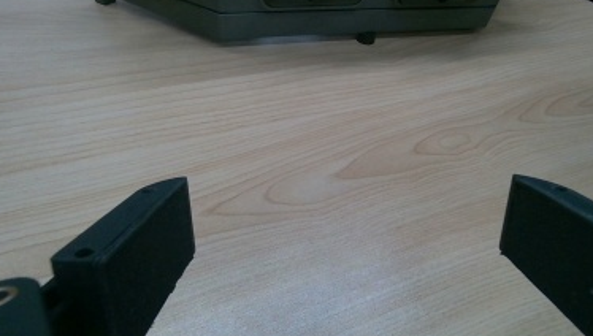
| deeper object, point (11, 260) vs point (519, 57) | point (519, 57) |
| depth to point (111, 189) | 6.9 in |
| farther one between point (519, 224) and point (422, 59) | point (422, 59) |
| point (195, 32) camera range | 11.0 in |
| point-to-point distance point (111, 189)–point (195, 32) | 6.2 in |
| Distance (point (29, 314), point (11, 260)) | 5.0 in |
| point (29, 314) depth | 2.0 in |
